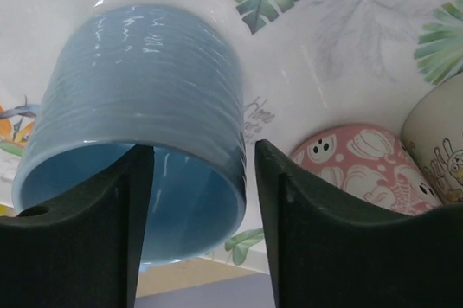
Report fingertip-to-light blue cup located at [145, 74] range. In millimeters, please. Roughly is fine. Return JSON. Answer: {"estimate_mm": 40}
